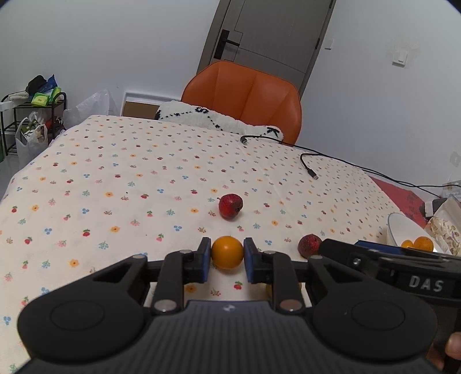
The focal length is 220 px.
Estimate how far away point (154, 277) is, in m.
0.096
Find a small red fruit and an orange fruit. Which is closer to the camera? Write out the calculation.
Small red fruit: at (231, 203), depth ≈ 20.8 cm
Orange fruit: at (226, 249), depth ≈ 13.8 cm
Compare the depths: 13.8 < 20.8
Closer to the camera: orange fruit
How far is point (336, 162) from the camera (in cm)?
52.3
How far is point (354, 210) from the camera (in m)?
0.325
